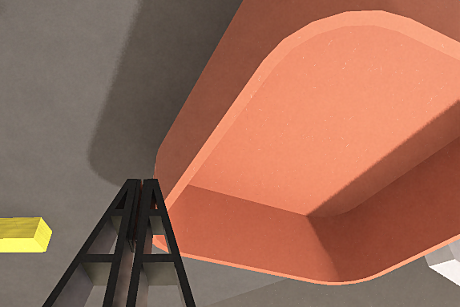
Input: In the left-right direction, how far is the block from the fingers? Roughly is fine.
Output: 18 centimetres left or so.
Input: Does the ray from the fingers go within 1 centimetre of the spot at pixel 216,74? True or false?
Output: false
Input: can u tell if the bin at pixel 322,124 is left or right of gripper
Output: Right!
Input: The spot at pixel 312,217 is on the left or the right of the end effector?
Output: The spot at pixel 312,217? right.
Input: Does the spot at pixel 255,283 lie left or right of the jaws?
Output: The spot at pixel 255,283? right.
